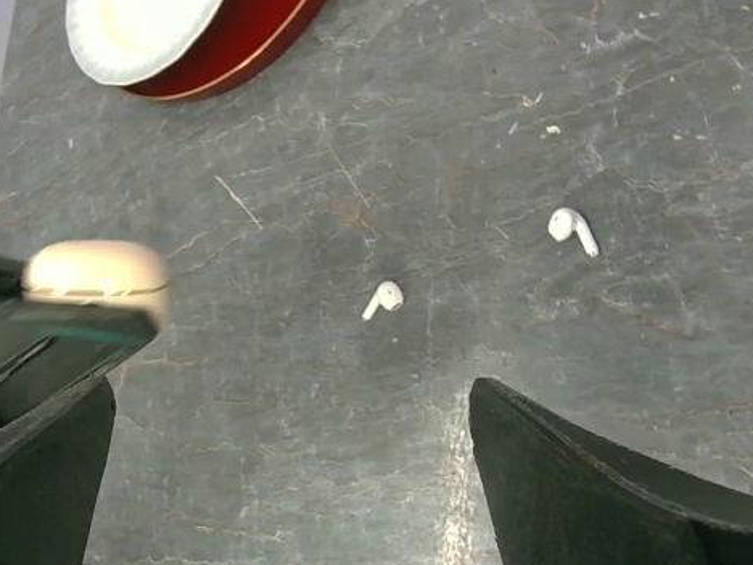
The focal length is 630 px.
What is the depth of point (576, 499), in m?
0.093
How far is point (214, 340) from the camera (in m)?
0.481
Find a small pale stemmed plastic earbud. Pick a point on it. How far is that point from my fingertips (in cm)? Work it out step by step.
Where the fingertips would meet: pixel (289, 393), depth: about 14.9 cm
Small pale stemmed plastic earbud: pixel (567, 222), depth: about 34.3 cm
Forward = object depth - fingertip depth = 34.3 - 14.9 = 19.4 cm
Right of the fingertips: about 14.9 cm
Down from the fingertips: about -6.6 cm
Total distance = sqrt(forward^2 + right^2 + down^2) = sqrt(19.4^2 + 14.9^2 + (-6.6)^2) = 25.3 cm
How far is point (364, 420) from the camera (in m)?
0.404
